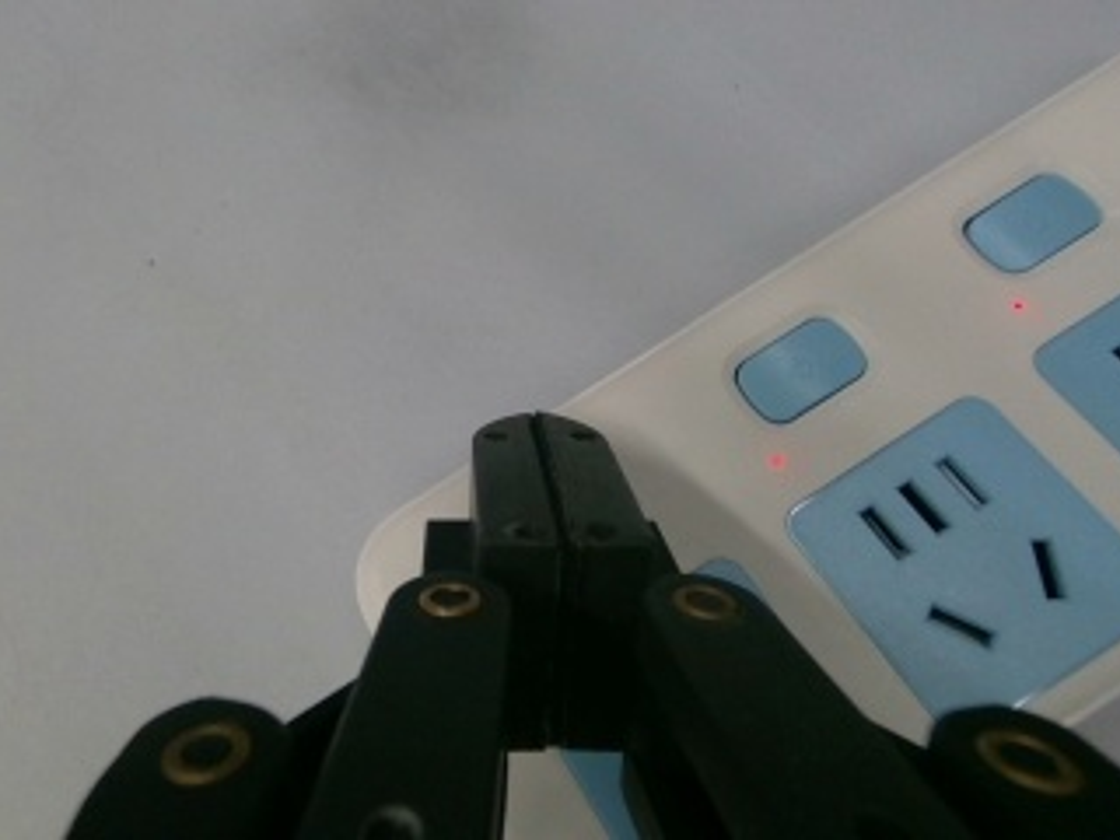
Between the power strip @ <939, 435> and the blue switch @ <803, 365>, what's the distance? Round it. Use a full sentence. The distance separating the power strip @ <939, 435> and the blue switch @ <803, 365> is roughly 2 centimetres.
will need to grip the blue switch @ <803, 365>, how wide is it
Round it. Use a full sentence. The blue switch @ <803, 365> is approximately 1 centimetre in width.
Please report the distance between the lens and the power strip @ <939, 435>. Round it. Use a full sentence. In this image, the depth of the power strip @ <939, 435> is roughly 10 centimetres.
